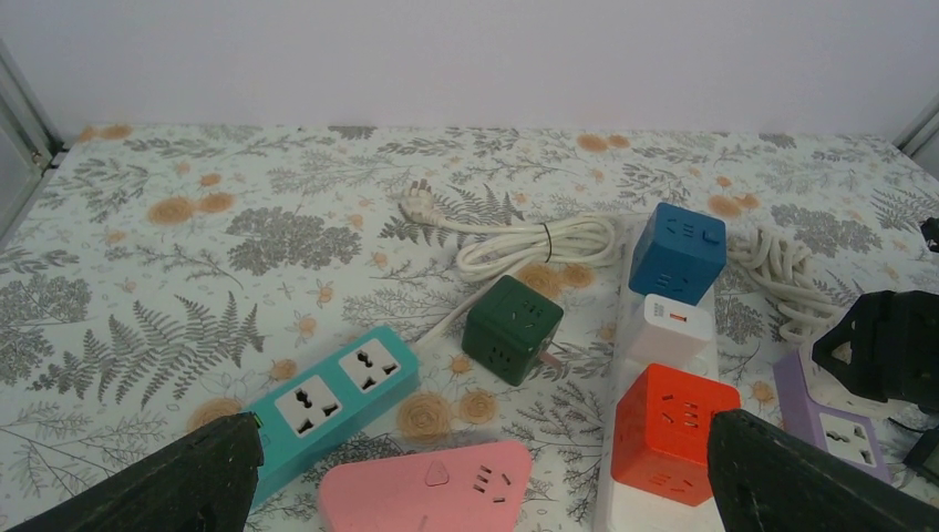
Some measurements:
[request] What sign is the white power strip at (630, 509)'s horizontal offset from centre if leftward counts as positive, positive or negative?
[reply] Negative
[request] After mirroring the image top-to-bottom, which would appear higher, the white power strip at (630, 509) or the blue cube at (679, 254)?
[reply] The white power strip
